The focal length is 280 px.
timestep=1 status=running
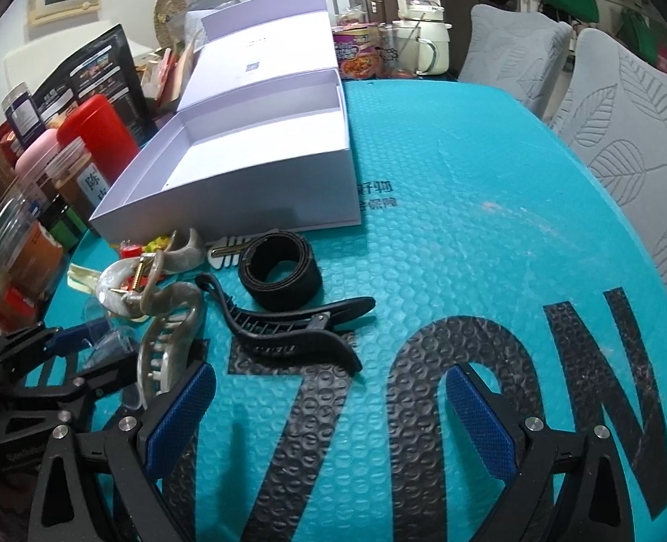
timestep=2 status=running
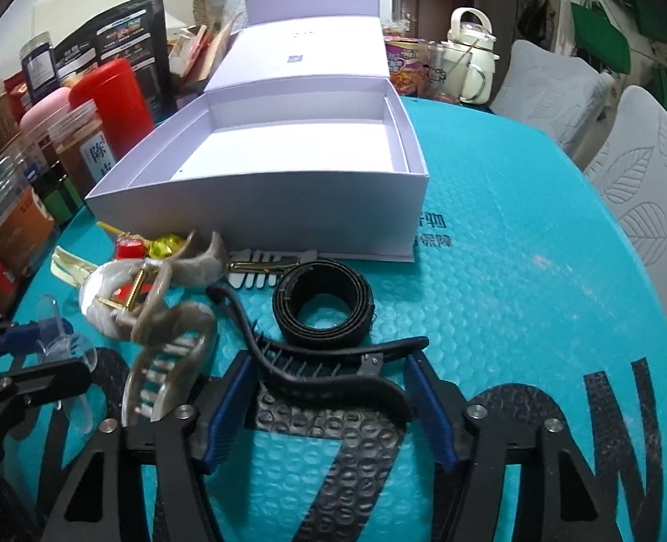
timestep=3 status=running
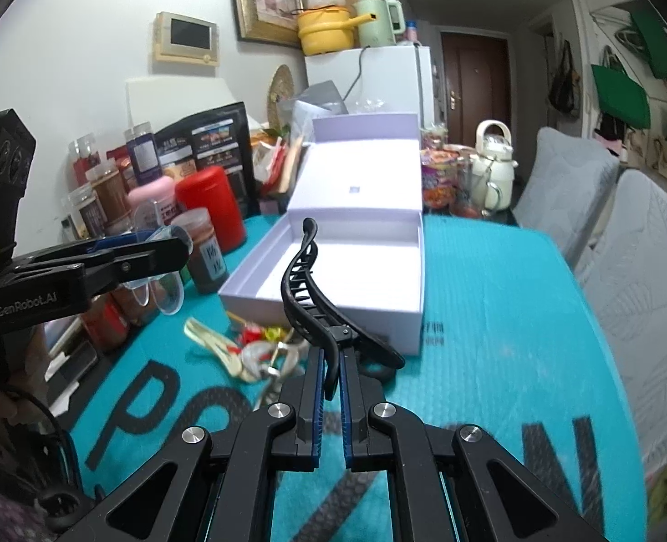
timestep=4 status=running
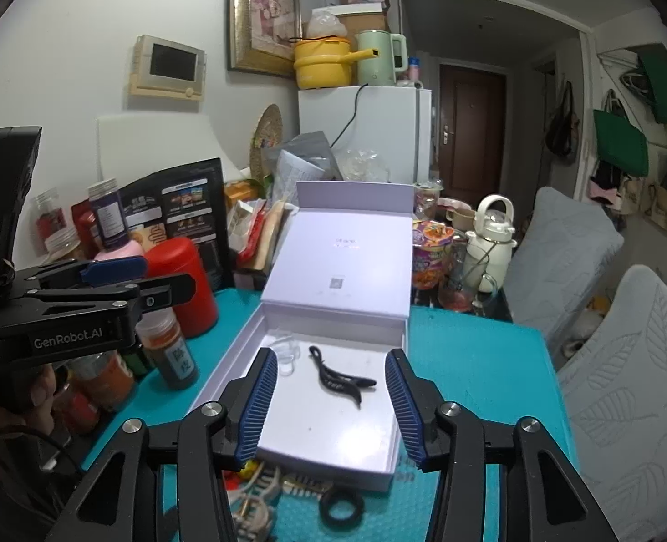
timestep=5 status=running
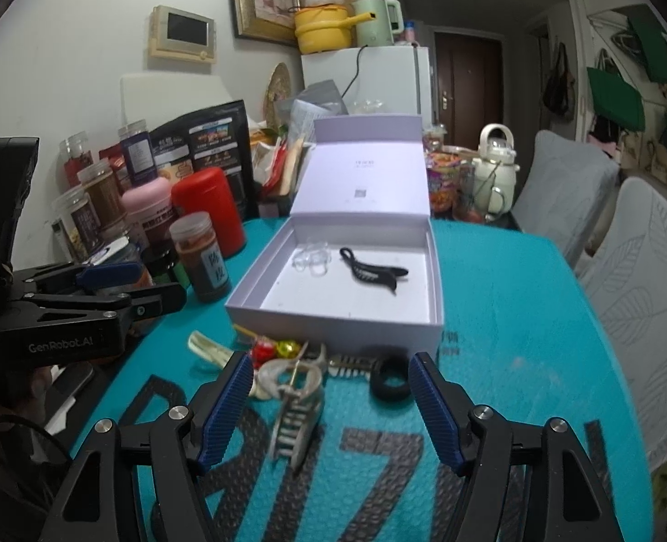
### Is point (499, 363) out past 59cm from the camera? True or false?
false

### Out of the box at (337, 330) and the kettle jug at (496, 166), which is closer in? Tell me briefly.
The box is nearer.

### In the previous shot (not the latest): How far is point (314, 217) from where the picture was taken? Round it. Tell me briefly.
About 52cm.

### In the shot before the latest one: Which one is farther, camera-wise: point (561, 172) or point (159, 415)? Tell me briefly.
The more distant is point (561, 172).

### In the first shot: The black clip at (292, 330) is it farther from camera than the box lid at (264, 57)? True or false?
false

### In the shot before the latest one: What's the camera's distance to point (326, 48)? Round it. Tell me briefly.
Looks like 78cm.

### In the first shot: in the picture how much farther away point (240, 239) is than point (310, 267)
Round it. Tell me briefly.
The gap is 5cm.

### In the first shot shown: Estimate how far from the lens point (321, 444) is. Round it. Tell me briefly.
Somewhere near 11cm.

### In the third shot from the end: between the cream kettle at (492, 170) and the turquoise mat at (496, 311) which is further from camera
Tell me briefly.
I'd go with the cream kettle.

